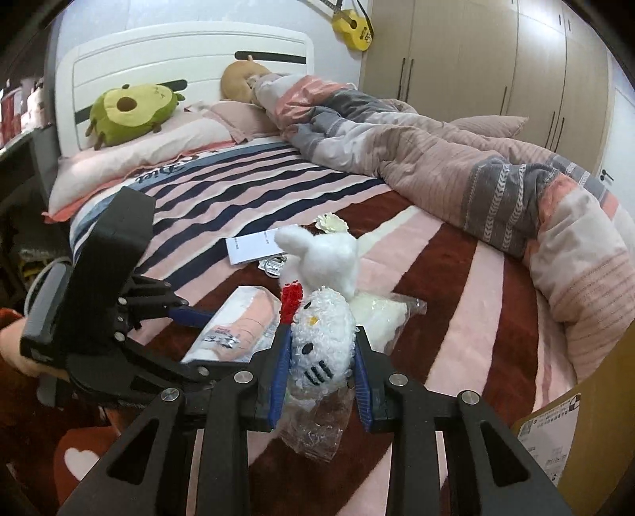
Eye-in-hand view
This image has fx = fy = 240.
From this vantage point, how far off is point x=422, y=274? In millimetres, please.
Around 282 millimetres
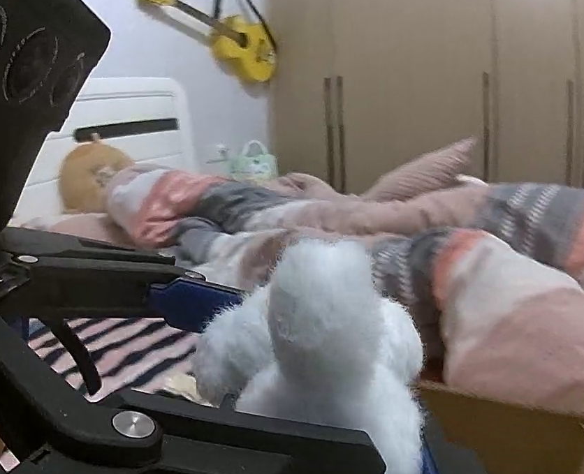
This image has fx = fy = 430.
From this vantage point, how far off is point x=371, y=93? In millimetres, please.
Around 2167 millimetres
